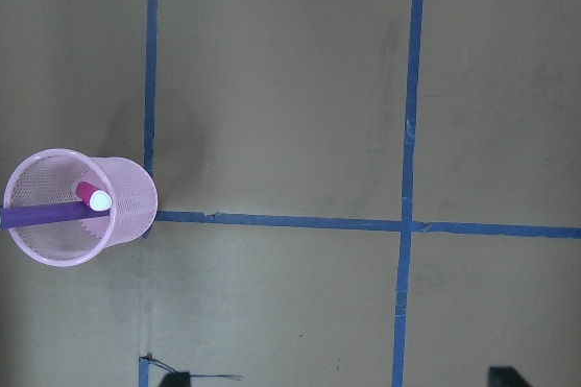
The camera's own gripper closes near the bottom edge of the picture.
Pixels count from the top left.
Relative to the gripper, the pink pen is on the left.
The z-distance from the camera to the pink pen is 0.345 m.
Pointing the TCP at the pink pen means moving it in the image up.
